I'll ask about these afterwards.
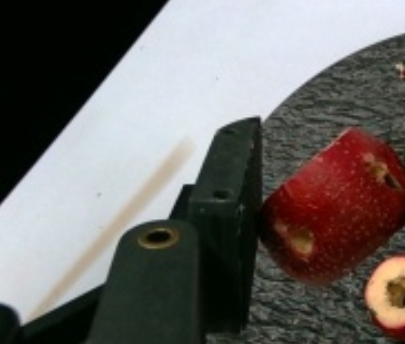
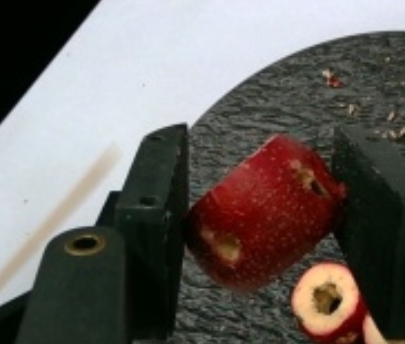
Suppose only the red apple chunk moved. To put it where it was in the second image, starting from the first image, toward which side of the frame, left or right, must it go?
left
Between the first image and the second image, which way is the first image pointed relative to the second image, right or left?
left
